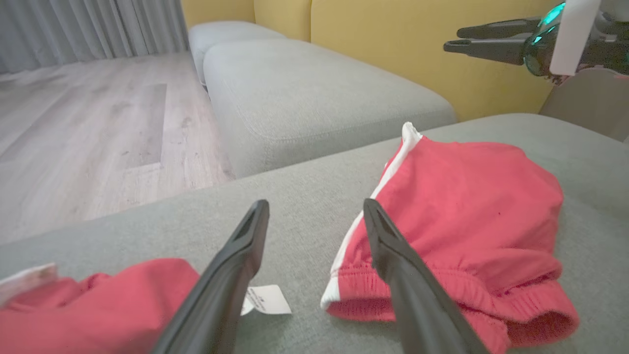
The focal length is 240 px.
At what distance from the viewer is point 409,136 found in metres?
0.306

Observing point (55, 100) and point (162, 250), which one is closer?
point (162, 250)

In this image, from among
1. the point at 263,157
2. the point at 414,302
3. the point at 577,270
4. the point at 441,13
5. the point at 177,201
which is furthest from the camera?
the point at 441,13

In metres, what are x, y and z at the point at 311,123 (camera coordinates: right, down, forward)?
(-0.006, -0.132, 0.489)

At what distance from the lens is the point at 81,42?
2314mm

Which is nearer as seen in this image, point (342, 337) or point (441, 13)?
point (342, 337)

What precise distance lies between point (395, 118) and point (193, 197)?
46.0 centimetres

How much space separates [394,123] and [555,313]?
0.478 m

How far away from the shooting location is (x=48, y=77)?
1.963 metres

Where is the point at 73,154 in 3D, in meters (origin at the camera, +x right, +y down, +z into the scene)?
(-1.059, -0.147, 1.009)

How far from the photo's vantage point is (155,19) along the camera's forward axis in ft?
8.135

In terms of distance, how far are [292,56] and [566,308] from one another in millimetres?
934

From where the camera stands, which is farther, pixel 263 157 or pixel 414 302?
pixel 263 157

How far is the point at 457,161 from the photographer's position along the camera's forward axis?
288 mm

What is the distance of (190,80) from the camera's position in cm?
182.0

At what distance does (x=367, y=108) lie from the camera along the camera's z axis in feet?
1.772

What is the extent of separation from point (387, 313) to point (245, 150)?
0.429 meters

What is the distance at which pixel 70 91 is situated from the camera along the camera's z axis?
5.407ft

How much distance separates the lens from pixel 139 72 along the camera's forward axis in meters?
2.048

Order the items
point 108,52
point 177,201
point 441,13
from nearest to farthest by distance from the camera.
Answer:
point 177,201
point 441,13
point 108,52

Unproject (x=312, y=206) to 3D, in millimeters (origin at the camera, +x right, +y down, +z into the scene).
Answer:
(-3, 18, 246)

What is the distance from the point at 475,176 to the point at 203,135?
1.158 meters

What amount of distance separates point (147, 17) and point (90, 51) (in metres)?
0.687
